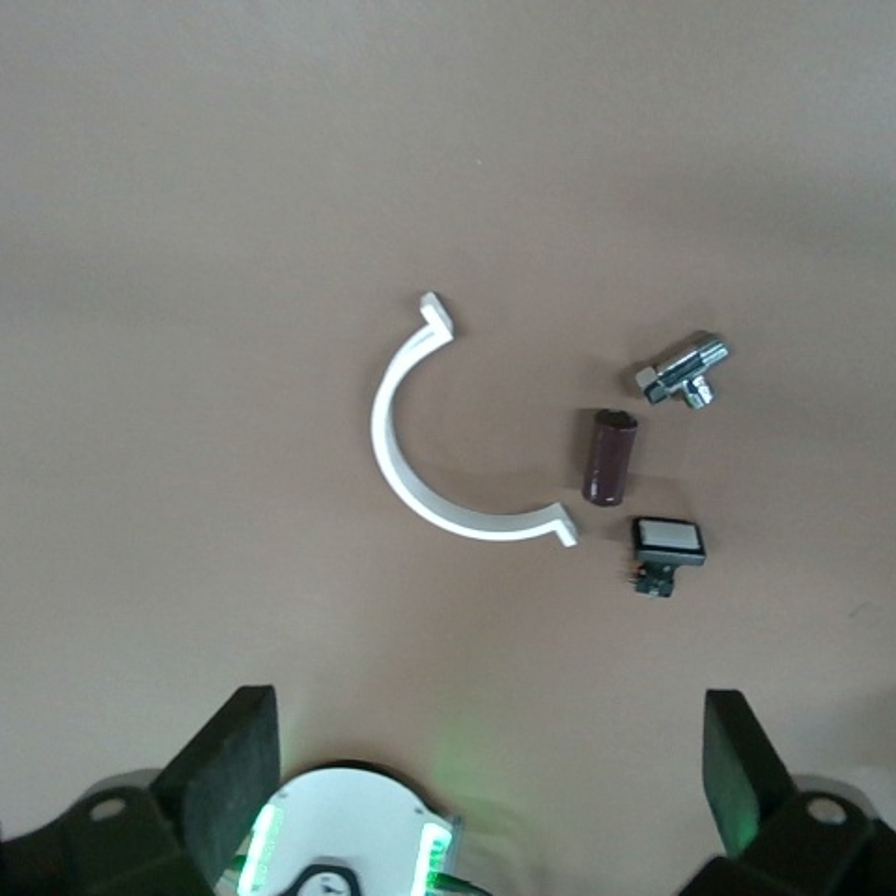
Prompt: How much more must the gripper move forward for its fingers to be level with the white curved clip? (Unit: cm)
Response: 35.2

Prompt: Project the fingertip-to-dark brown cylinder vector onto the approach axis: how long is it? (Unit: cm)
Response: 31.1

Prompt: Lateral offset direction of the white curved clip relative to the TCP: left or right?
Response: left

Prompt: Looking at the wrist camera feed, what's the up/down separation between the dark brown cylinder and the gripper's pointing line? (Unit: cm)
Response: up by 5.2

Prompt: Is the dark brown cylinder positioned to the left or right of the gripper in this frame?
Response: right

